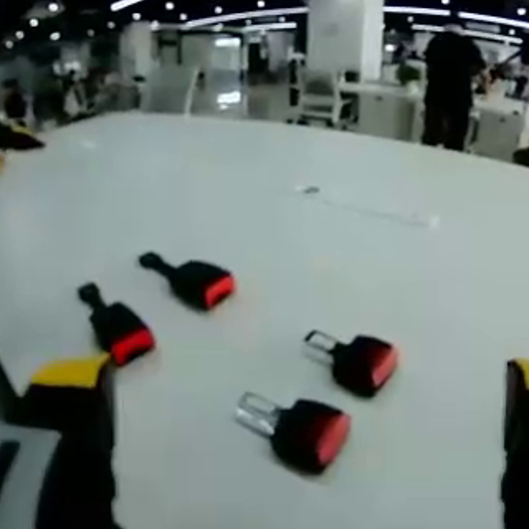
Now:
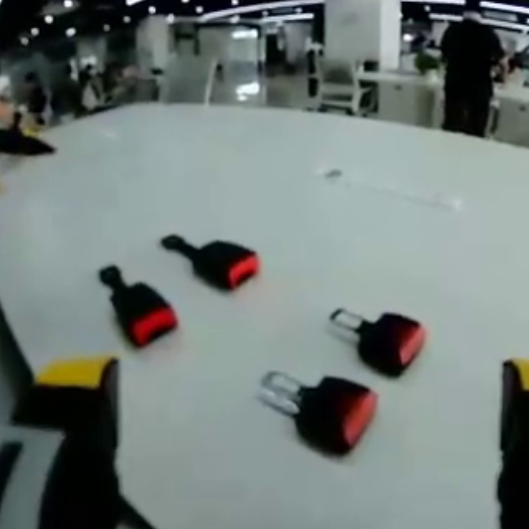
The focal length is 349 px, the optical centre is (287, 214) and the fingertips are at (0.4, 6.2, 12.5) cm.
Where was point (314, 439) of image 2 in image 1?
[289, 459]
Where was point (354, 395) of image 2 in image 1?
[327, 417]
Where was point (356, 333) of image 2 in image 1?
[330, 354]
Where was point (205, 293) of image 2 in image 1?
[182, 313]
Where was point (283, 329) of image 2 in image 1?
[258, 350]
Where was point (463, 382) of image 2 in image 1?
[437, 404]
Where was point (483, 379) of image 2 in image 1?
[457, 401]
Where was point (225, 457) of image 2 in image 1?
[203, 476]
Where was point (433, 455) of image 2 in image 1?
[407, 475]
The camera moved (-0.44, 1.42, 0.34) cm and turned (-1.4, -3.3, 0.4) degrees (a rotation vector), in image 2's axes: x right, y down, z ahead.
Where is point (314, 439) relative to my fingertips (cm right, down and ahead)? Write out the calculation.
In image 1: (289, 459)
Lens distortion: too large to triangulate
Estimated depth ≈ 21.4 cm
Right of the camera ≈ 1.9 cm
Down from the camera ≈ 16.3 cm
From the fingertips = (right, down, depth) - fingertips = (1.9, 16.3, 21.4) - (0.4, 6.2, 12.5) = (1.5, 10.1, 8.9) cm
Between the fingers? no
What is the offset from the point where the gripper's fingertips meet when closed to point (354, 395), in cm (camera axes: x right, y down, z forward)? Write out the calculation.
In image 1: (327, 417)
Lens distortion: too large to triangulate
Estimated depth ≈ 21.8 cm
Right of the camera ≈ 4.7 cm
Down from the camera ≈ 12.7 cm
From the fingertips = (right, down, depth) - fingertips = (4.7, 12.7, 21.8) - (0.4, 6.2, 12.5) = (4.3, 6.5, 9.3) cm
Between the fingers? no
